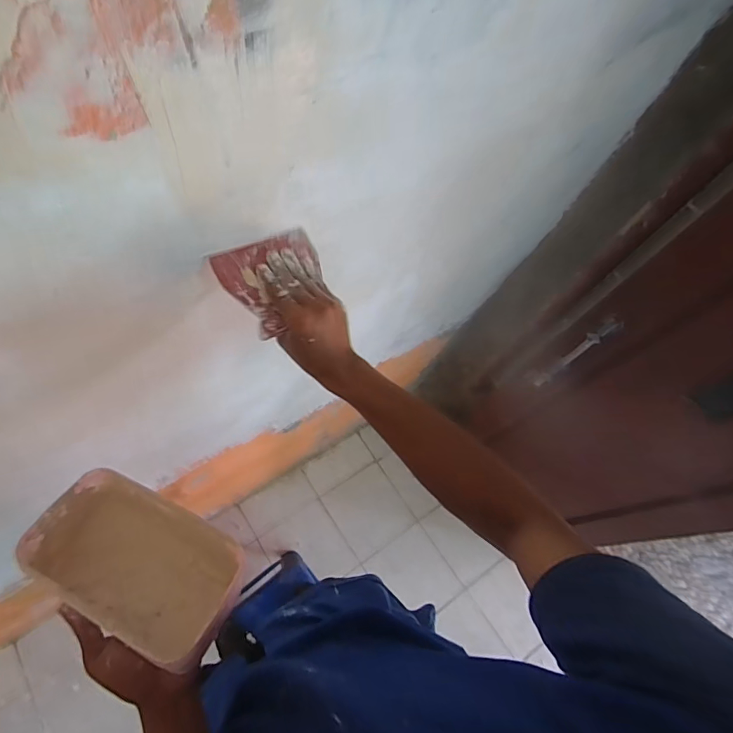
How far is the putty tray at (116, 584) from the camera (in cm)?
41.2
